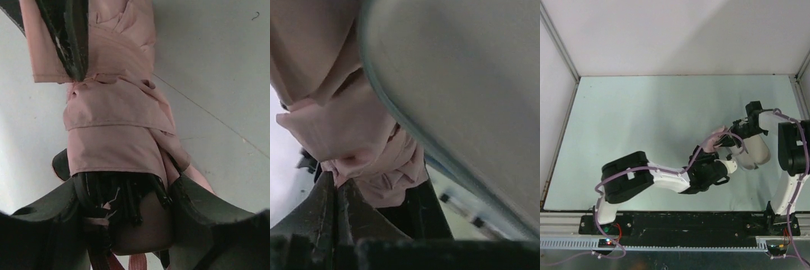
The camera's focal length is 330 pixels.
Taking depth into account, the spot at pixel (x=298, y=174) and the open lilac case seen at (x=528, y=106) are 95.2 cm apart.
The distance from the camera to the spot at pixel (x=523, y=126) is 8.8 cm.
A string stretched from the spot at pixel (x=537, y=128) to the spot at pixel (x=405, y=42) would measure 4.1 cm.
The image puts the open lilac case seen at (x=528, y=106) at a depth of 8.5 cm.
